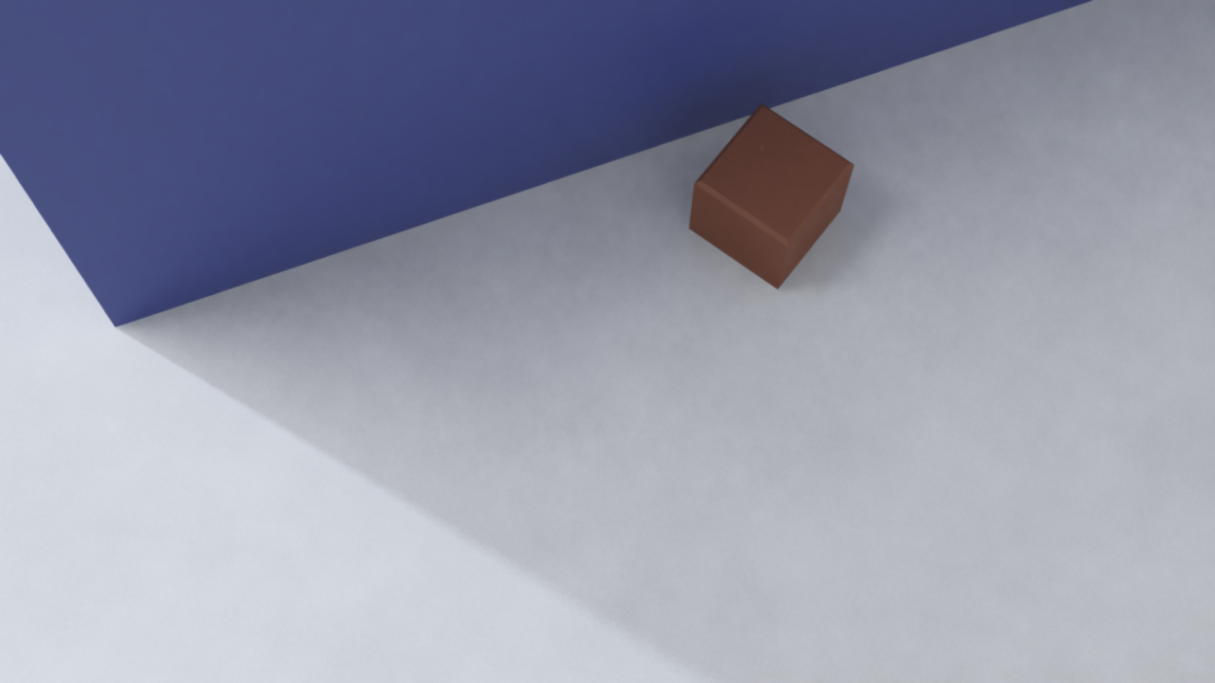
the cube at (769, 195) depth estimate: 504 mm
estimated depth of the point at (970, 593): 496 mm
lens-to-point at (893, 27) distance: 533 mm
sensor-to-point at (243, 510) distance: 503 mm
straight-line distance the point at (970, 593) to the cube at (769, 195): 124 mm
